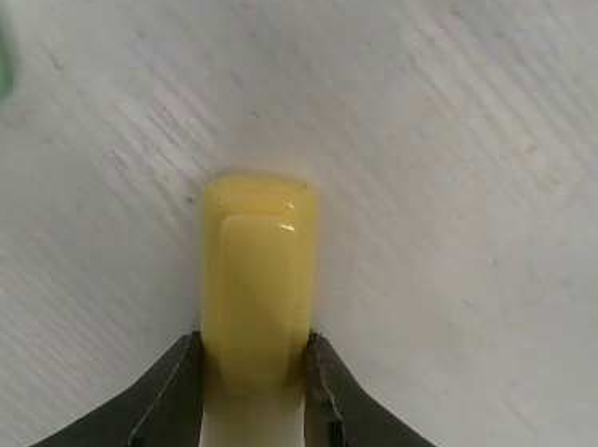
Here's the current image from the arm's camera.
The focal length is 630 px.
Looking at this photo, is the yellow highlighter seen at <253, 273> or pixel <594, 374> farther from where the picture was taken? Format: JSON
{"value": "pixel <594, 374>"}
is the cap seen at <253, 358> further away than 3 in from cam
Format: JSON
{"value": true}
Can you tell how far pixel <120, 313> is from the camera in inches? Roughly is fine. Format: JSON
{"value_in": 6}
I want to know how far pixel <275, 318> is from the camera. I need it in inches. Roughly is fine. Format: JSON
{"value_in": 5}
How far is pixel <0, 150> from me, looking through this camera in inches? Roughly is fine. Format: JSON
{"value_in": 5}
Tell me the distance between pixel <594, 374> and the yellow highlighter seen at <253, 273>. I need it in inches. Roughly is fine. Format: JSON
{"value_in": 3}
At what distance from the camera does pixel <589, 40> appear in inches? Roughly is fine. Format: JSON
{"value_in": 5}
